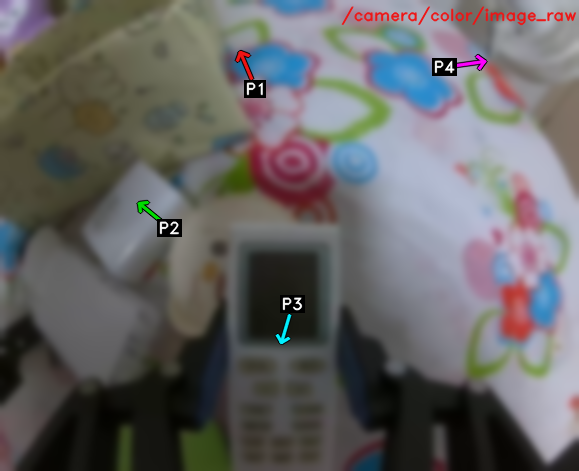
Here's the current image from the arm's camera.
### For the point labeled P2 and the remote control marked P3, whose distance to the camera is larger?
the point labeled P2

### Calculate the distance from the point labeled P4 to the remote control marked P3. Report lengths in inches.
12.3 inches

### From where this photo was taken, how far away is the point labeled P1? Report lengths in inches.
8.0 inches

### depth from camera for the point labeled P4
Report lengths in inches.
7.7 inches

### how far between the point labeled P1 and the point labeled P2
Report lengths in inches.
6.4 inches

